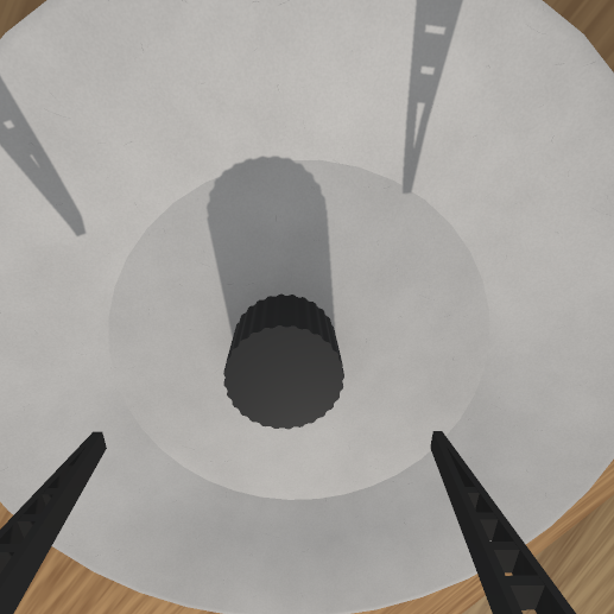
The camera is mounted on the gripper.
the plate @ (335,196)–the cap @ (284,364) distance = 2.4 inches
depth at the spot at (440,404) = 7.1 inches
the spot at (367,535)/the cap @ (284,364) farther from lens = The spot at (367,535)
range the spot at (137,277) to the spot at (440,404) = 5.3 inches
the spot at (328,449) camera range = 7.4 inches
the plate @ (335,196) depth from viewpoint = 5.8 inches
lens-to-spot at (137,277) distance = 6.1 inches
